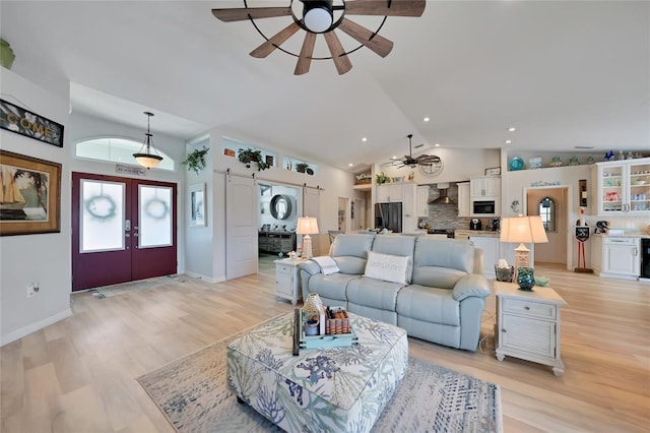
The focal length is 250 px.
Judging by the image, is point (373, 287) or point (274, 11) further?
point (373, 287)

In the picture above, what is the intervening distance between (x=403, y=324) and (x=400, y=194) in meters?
5.56

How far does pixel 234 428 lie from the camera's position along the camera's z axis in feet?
4.87

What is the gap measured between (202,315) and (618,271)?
7.64 m

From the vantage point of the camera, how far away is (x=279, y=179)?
6016 millimetres

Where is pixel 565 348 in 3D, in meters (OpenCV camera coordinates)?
(2.32, 1.27, 2.38)

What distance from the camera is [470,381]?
1.87 m

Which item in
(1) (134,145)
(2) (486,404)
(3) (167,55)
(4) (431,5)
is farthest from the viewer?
(1) (134,145)

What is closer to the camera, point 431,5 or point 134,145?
point 431,5

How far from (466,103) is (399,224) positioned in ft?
13.5

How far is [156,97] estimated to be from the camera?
11.6 ft

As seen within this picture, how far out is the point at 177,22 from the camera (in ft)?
8.14

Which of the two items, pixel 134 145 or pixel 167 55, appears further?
pixel 134 145

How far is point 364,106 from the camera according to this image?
15.1 ft

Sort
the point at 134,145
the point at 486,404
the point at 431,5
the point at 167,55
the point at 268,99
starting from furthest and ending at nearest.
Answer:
the point at 134,145, the point at 268,99, the point at 167,55, the point at 431,5, the point at 486,404

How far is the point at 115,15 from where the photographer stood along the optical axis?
236cm

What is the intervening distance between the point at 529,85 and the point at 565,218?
18.5ft

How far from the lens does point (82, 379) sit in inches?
75.2

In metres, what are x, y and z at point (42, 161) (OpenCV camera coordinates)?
(-3.21, -0.63, 2.80)

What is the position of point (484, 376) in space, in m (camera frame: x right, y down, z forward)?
(1.26, 1.26, 1.95)

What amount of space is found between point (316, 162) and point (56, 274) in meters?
5.71

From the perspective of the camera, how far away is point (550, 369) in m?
2.04

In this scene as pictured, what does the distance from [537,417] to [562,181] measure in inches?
247
